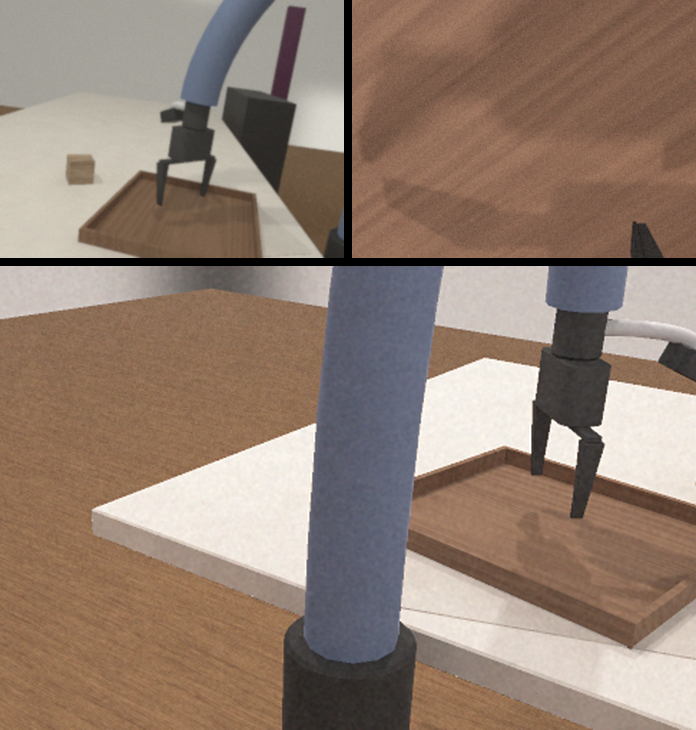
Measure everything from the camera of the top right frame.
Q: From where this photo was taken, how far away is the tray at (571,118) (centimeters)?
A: 16.4 cm
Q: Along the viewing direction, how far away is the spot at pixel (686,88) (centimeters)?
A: 15.6 cm
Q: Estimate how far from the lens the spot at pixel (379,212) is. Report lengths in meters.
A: 0.187 m
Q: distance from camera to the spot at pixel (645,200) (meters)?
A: 0.173 m
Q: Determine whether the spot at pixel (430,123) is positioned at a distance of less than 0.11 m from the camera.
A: nope
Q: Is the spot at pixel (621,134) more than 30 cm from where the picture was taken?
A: nope
